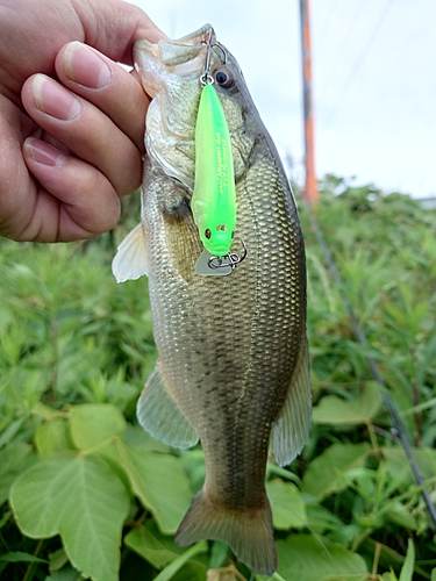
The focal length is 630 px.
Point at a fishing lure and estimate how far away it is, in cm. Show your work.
Pixel: (214, 183)
Edge pixels: (209, 36), (219, 273)
Apparent size = sqrt((219 - 209)^2 + (273 - 36)^2) = 237 px
Actual size ≈ 8.4 cm
Depth = focal length * actual size / apparent size = 630 * 8.4 / 237 = 22.3 cm
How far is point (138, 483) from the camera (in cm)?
27.0
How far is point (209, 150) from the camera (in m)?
0.225
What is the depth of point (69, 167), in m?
0.290
